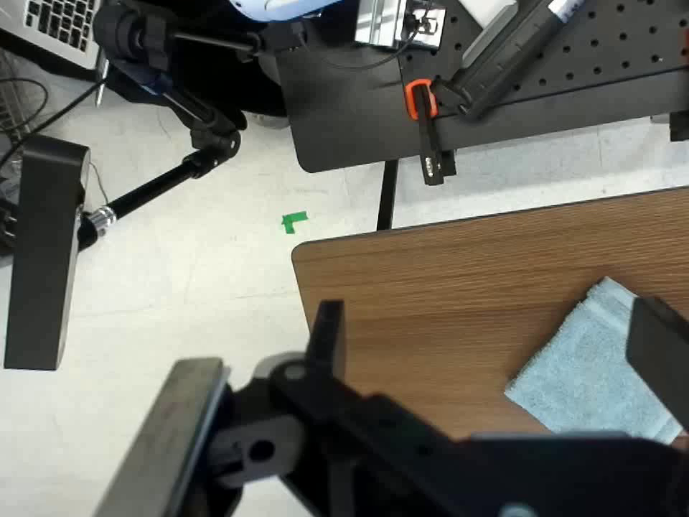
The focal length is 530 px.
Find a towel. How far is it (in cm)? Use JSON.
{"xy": [578, 388], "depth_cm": 61.2}
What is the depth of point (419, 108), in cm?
56.0
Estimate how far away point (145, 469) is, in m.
0.084
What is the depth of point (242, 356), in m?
1.698
